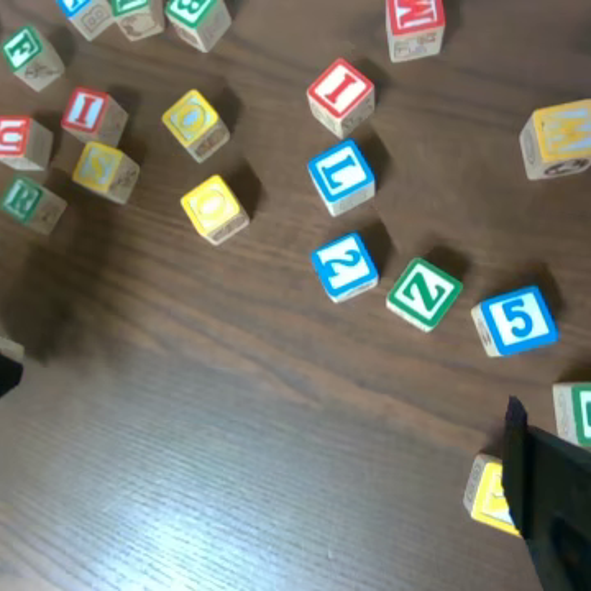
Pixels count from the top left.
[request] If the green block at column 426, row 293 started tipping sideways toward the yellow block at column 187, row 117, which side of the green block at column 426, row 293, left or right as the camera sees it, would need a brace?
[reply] left
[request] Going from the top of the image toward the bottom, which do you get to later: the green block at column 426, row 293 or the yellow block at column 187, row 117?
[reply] the green block
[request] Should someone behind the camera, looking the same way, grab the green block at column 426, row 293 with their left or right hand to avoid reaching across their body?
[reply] right
